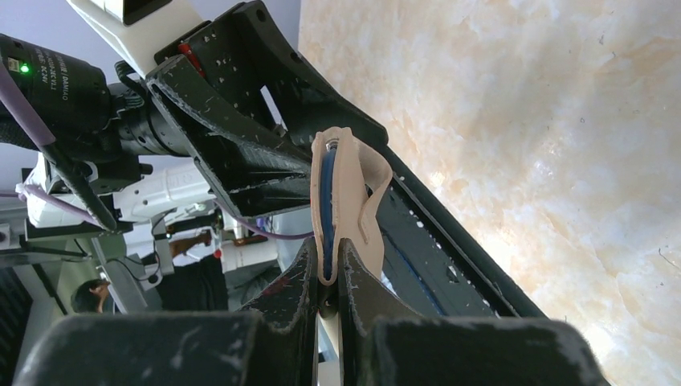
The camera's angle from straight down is 66°.
